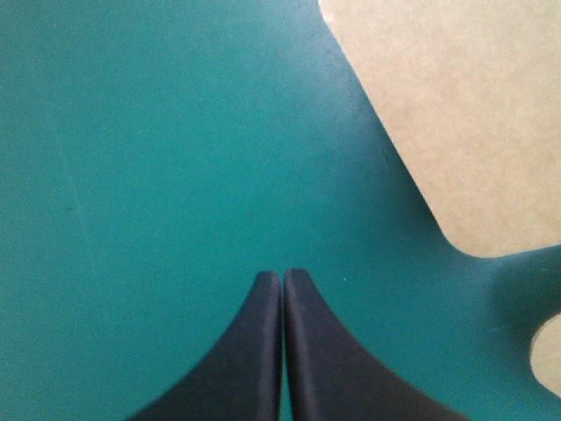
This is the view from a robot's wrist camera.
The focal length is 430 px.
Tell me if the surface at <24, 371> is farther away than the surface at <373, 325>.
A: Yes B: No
A
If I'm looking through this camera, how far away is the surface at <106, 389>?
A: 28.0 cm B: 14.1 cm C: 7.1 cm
A
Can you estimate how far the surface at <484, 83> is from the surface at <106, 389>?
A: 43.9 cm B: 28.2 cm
B
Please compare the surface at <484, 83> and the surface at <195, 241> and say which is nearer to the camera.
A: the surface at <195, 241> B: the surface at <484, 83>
B
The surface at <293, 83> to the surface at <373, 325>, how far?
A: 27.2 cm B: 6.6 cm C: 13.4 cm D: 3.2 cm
C
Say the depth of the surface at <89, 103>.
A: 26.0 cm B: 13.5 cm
A
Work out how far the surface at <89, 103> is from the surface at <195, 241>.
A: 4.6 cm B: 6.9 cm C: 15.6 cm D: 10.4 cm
D
